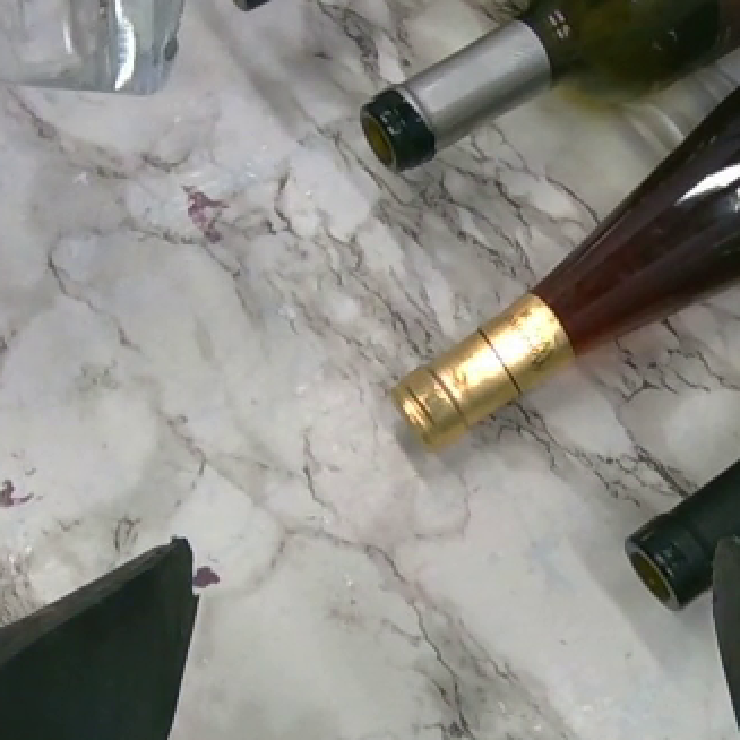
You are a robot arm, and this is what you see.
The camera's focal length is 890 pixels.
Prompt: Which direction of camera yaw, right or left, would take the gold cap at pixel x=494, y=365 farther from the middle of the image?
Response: Left

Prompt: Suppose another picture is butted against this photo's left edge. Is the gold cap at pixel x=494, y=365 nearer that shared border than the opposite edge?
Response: No

